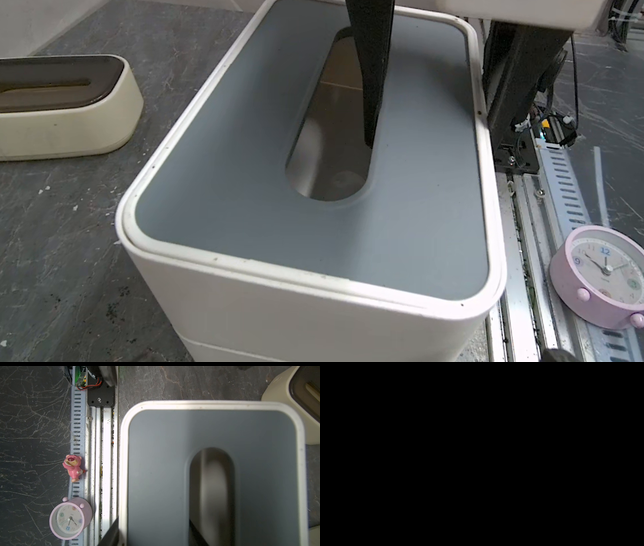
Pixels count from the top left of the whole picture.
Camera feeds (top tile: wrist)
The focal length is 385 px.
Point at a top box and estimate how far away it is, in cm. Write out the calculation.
Location: (309, 217)
Endpoints: (177, 121), (486, 315)
Apparent span = sqrt((486 - 177)^2 + (315 - 121)^2) = 365 px
Real span: about 12.2 cm
Distance = focal length * real span / apparent span = 385 * 12.2 / 365 = 12.9 cm
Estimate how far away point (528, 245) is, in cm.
40.8
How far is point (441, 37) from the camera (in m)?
0.204
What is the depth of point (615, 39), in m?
0.729
